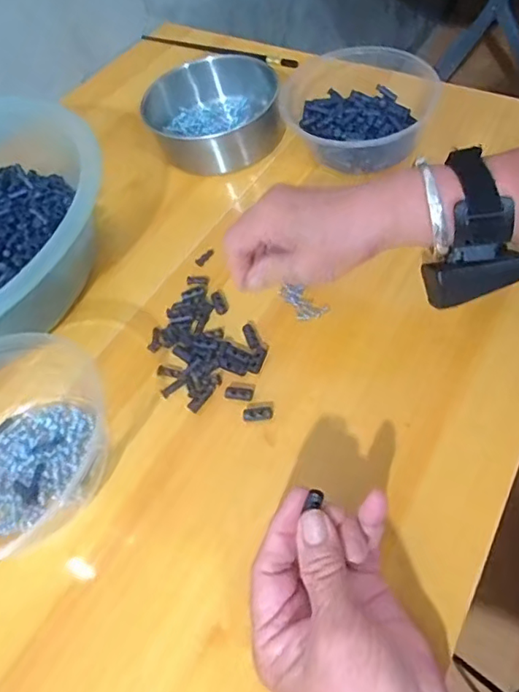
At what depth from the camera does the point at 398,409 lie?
351 mm

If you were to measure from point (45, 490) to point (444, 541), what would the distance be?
0.242m

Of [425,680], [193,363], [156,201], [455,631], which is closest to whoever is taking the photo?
[425,680]

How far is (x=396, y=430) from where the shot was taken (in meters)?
0.345

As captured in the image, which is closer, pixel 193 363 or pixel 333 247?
pixel 333 247

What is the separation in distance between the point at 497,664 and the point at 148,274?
1.937 feet

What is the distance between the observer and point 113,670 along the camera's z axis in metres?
0.328

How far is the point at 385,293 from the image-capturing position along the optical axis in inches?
15.45

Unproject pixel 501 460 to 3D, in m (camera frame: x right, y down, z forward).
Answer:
(0.147, 0.068, 0.323)

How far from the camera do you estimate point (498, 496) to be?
316mm

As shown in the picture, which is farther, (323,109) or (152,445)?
(323,109)

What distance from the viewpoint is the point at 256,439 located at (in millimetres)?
367

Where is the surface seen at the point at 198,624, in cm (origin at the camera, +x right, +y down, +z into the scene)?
(-2.8, 14.2, 32.7)

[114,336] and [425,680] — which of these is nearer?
[425,680]

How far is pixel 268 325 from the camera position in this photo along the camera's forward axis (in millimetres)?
402

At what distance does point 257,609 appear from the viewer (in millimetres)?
280

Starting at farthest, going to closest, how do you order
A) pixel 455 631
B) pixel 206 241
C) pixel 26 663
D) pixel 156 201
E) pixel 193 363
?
pixel 156 201, pixel 206 241, pixel 193 363, pixel 26 663, pixel 455 631

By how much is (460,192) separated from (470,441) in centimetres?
15.3

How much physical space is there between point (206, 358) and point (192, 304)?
5.0cm

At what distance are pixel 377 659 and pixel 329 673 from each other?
0.79 inches

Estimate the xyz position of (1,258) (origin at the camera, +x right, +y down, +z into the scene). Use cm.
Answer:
(-20.2, -7.6, 46.5)

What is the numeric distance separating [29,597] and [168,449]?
0.102 meters

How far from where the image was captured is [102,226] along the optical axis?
497mm
